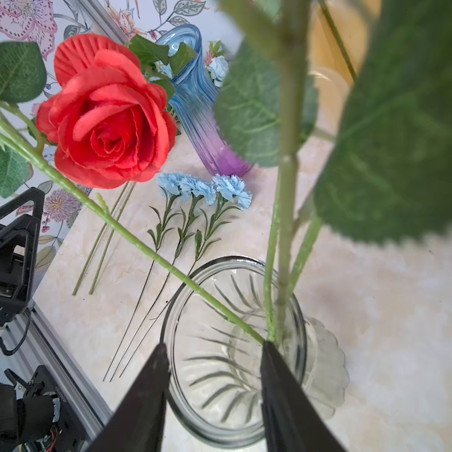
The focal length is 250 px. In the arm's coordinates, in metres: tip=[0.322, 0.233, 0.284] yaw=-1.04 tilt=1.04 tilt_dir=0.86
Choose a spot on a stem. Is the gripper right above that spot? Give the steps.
Stem: pixel (341, 48)
Where the gripper would land: (322, 362)
Offset right in the picture ≈ 0.086 m
Offset up in the picture ≈ 0.233 m
Picture right, in the arm's axes = (cos(yaw), sin(yaw)) = (cos(-1.04), sin(-1.04)) = (0.506, -0.862)
Picture up, in the arm's axes = (-sin(yaw), cos(yaw)) = (0.862, 0.506)
Move = offset right × picture right + offset up × picture up = 0.086 × (0.506, -0.862) + 0.233 × (0.862, 0.506) = (0.244, 0.044) m
Target = tip + move = (0.322, 0.233) + (0.244, 0.044) = (0.566, 0.277) m
Distance to move = √(0.244² + 0.044²) = 0.248 m
Lined up (within 0.02 m)? 0.248 ≥ 0.02, so no
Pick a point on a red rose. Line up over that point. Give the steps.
Red rose: pixel (107, 121)
Where the gripper would land: (322, 362)
Offset right in the picture ≈ -0.053 m
Offset up in the picture ≈ 0.112 m
Picture right, in the arm's axes = (cos(yaw), sin(yaw)) = (cos(-1.04), sin(-1.04)) = (0.506, -0.862)
Picture up, in the arm's axes = (-sin(yaw), cos(yaw)) = (0.862, 0.506)
Move = offset right × picture right + offset up × picture up = -0.053 × (0.506, -0.862) + 0.112 × (0.862, 0.506) = (0.070, 0.102) m
Target = tip + move = (0.322, 0.233) + (0.070, 0.102) = (0.392, 0.335) m
Distance to move = √(0.070² + 0.102²) = 0.124 m
Lined up already (within 0.02 m)? 0.124 ≥ 0.02, so no
